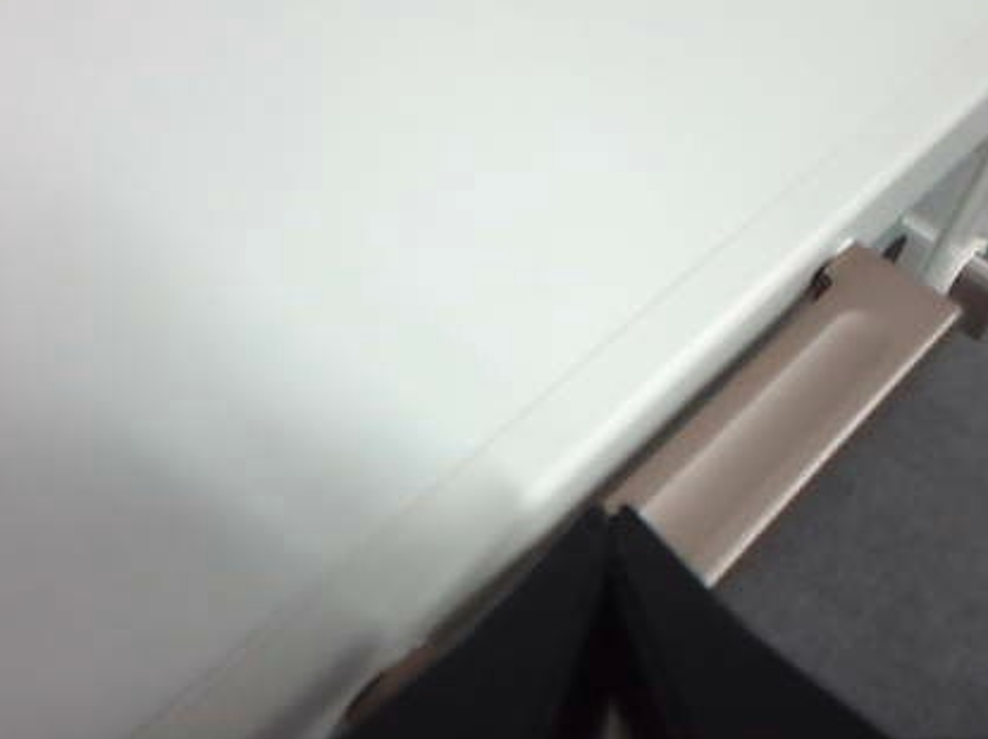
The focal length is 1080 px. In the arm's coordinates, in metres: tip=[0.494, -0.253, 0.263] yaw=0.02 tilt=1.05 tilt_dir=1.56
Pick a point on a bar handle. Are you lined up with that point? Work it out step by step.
Bar handle: at (781, 423)
Spot straight below the gripper: (601, 703)
Offset right in the picture: about 0.033 m
Offset up in the picture: about 0.056 m
Picture right, in the arm's axes = (cos(yaw), sin(yaw)) = (cos(0.02), sin(0.02)) = (1.000, 0.020)
Picture up, in the arm's axes = (-sin(yaw), cos(yaw)) = (-0.020, 1.000)
Move = offset right * picture right + offset up * picture up = 0.033 * (1.000, 0.020) + 0.056 * (-0.020, 1.000) = (0.032, 0.057) m
Target = tip + move = (0.494, -0.253) + (0.032, 0.057) = (0.526, -0.196) m
Distance to move = sqrt(0.032^2 + 0.057^2) = 0.065 m
Lined up (within 0.02 m)? 0.065 >= 0.02, so no
